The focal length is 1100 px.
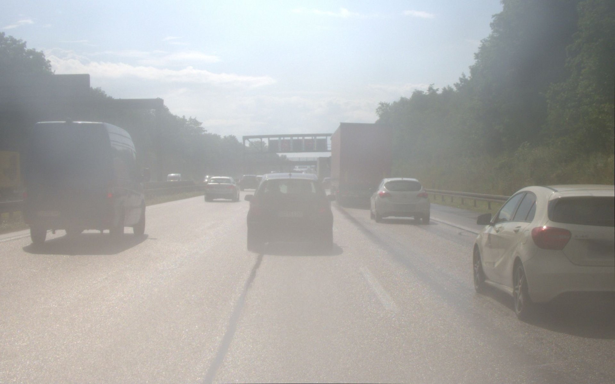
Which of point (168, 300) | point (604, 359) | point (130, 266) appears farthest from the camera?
point (130, 266)

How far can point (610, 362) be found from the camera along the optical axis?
30.5ft

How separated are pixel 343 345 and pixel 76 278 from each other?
7.09m

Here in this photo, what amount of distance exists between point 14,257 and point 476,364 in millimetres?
12571

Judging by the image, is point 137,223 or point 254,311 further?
point 137,223

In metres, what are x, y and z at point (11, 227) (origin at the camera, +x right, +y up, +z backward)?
(-7.68, -1.02, -28.66)

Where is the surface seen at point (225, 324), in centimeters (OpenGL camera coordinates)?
(-85, -142, -1153)

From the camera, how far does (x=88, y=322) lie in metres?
11.3

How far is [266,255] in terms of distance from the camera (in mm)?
21577

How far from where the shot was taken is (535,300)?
1132cm

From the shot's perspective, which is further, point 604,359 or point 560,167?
point 560,167

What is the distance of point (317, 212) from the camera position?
21.2 metres

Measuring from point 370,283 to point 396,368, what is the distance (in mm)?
6932

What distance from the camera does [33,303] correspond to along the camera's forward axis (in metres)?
13.1

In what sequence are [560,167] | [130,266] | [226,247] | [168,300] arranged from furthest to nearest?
[560,167] → [226,247] → [130,266] → [168,300]

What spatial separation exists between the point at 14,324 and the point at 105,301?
2.21m

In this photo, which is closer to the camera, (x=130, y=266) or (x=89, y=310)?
(x=89, y=310)

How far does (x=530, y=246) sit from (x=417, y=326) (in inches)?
59.1

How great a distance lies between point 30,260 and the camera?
1910 cm

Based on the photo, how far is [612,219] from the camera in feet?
34.5

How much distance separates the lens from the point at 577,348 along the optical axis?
9.97m

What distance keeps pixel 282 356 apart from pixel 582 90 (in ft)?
177

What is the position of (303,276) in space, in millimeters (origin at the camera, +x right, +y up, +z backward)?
(-36, -1324, -16645)
